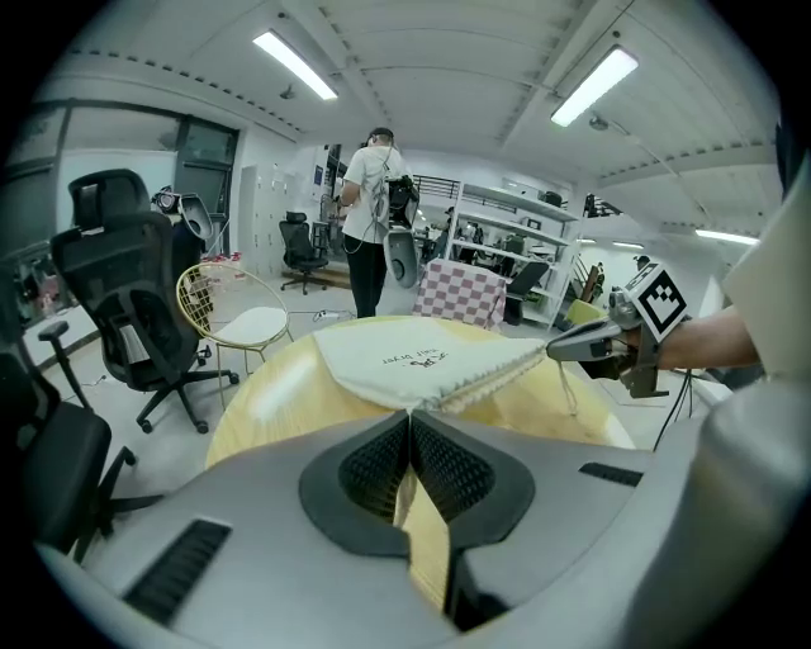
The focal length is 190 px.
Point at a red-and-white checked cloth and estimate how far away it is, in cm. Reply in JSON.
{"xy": [454, 292], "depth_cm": 149.8}
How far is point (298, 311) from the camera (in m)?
2.052
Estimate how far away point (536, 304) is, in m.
3.383
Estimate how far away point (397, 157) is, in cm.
114.1
